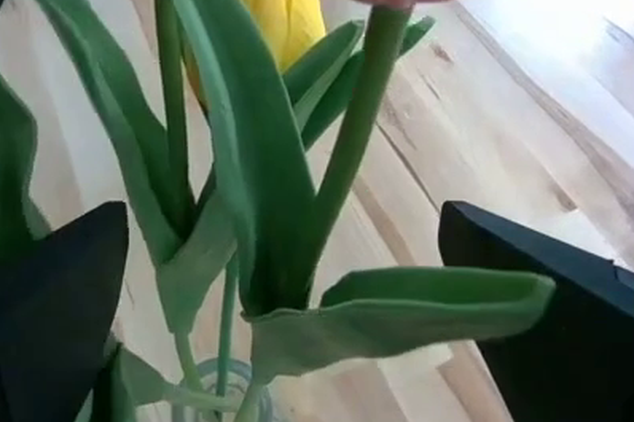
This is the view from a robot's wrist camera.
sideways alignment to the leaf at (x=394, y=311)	Right 14mm.
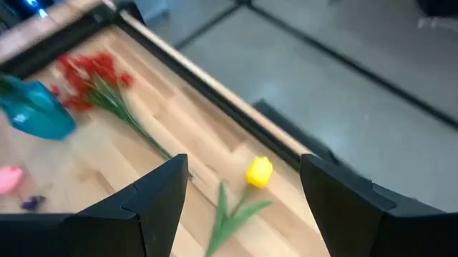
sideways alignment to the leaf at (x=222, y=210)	Left 19mm.
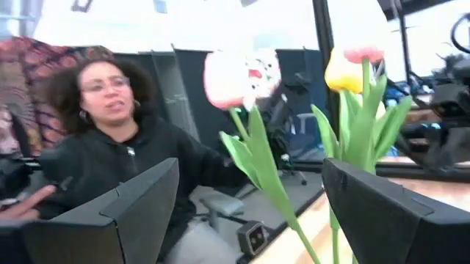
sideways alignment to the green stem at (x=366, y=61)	Right 76mm.
